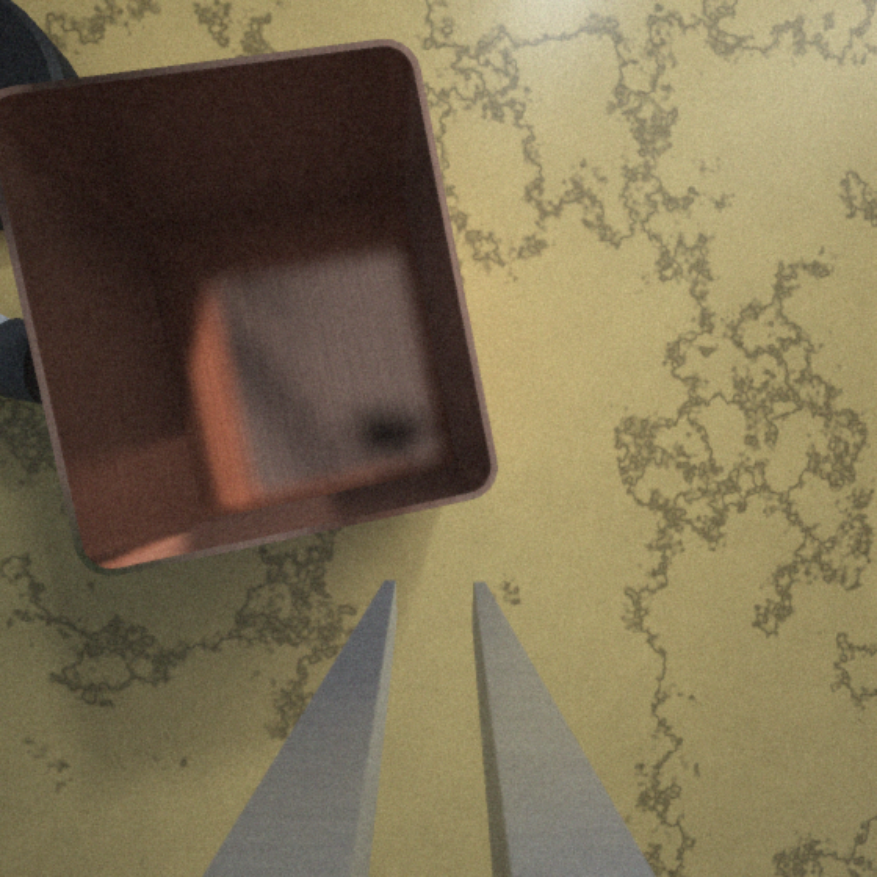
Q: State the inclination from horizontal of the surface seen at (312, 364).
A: 0 degrees
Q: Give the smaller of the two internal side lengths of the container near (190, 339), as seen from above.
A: 111 mm
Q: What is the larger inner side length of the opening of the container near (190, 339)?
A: 125 mm
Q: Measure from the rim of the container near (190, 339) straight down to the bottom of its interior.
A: 82 mm
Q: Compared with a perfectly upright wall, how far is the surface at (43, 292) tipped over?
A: 0 degrees
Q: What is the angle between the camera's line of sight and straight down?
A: 5 degrees
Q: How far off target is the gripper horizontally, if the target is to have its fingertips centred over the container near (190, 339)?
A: 86 mm
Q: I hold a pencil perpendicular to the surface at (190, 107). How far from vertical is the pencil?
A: 90 degrees
